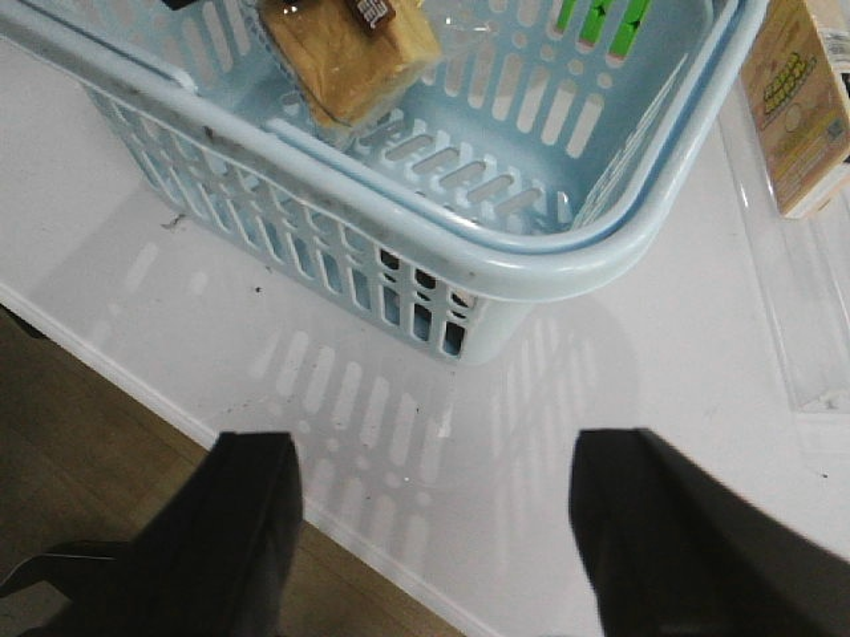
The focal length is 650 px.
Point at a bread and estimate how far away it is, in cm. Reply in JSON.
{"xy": [352, 69], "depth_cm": 34.9}
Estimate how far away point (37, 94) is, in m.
0.468
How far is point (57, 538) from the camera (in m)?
1.068
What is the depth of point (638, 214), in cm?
23.1
